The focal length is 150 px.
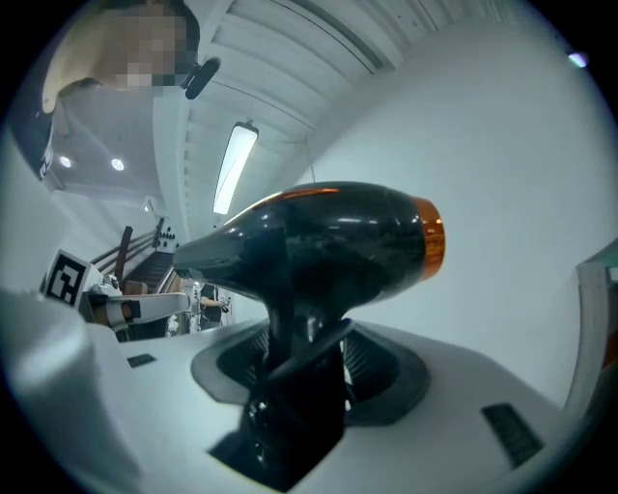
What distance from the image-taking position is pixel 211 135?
103.4 centimetres

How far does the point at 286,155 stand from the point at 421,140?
133.6 centimetres

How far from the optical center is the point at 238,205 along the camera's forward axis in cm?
207.9

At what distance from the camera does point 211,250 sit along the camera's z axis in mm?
81

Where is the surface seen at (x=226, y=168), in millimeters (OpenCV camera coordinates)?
(-713, -669, 1055)

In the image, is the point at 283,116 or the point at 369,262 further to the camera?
the point at 283,116

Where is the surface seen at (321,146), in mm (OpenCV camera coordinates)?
(88, -819, 1047)

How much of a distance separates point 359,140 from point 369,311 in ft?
3.046

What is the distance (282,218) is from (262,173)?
184.8cm

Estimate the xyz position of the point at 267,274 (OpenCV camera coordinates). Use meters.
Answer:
(-0.024, 0.015, 0.079)

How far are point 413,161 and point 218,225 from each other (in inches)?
114.80

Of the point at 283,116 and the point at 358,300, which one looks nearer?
the point at 358,300

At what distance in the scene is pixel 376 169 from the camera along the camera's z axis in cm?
63.5

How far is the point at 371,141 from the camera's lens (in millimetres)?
666

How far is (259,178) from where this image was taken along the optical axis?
5.448 feet

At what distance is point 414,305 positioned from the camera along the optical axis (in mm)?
434

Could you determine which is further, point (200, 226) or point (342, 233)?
point (200, 226)

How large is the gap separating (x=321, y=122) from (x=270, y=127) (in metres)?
0.468

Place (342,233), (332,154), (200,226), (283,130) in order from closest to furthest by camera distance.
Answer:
(342,233) < (332,154) < (283,130) < (200,226)

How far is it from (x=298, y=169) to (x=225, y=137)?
0.803 m

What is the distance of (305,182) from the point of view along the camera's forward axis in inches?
44.93

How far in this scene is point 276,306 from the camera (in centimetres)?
8.4

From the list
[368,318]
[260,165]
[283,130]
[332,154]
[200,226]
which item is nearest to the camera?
[368,318]
